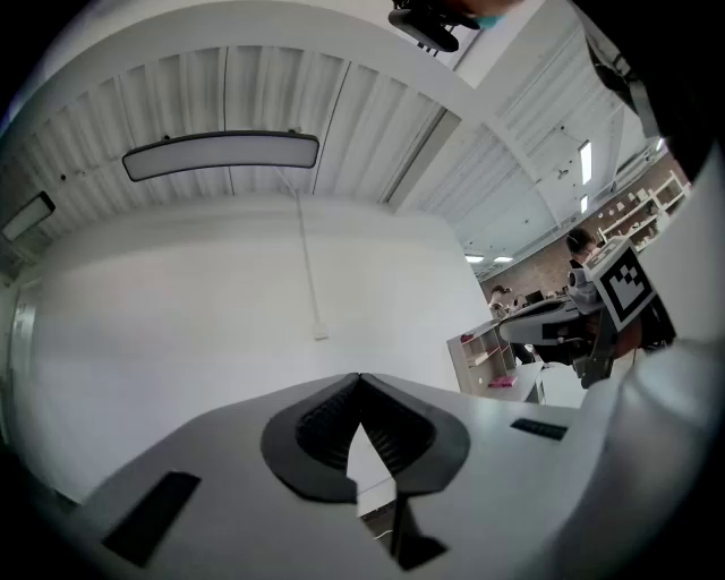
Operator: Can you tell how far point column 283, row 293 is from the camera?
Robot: 101.9 cm.
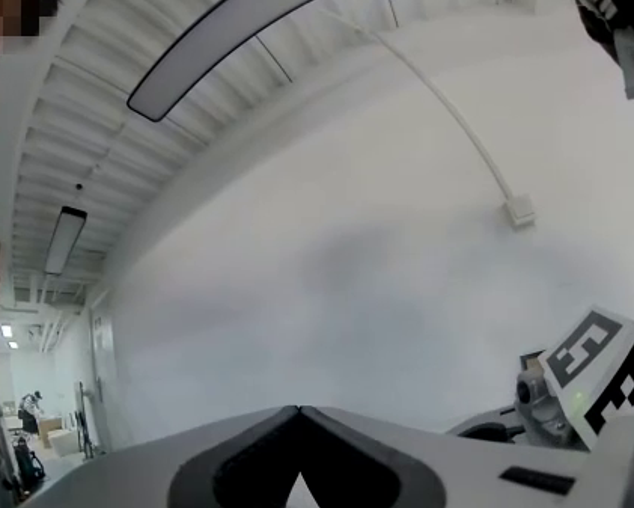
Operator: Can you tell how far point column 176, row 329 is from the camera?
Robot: 125.3 cm.
